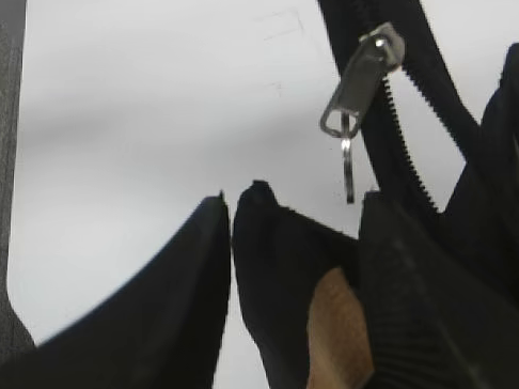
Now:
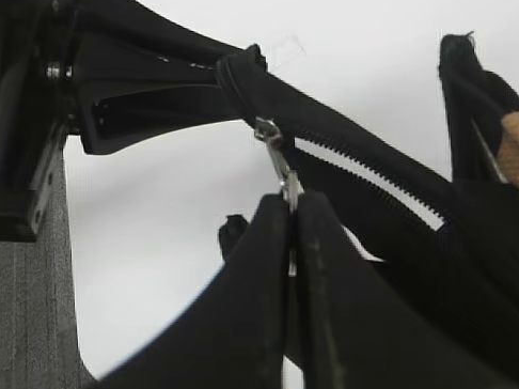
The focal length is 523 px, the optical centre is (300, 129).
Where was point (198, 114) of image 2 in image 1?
moved
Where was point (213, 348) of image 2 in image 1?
on the gripper
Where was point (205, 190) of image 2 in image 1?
[174, 145]
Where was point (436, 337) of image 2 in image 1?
on the gripper
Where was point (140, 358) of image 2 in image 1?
on the gripper
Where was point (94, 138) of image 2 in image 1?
moved
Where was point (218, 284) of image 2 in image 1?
on the gripper
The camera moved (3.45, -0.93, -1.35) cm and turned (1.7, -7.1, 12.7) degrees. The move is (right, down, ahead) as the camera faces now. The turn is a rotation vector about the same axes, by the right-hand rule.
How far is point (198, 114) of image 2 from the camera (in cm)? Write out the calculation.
Same point in image 1: it moved, so can't triangulate
Depth by eye ≈ 23.3 cm
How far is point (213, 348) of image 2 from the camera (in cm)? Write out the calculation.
Same point in image 1: it moves with the camera, so can't triangulate
Depth by eye ≈ 6.5 cm
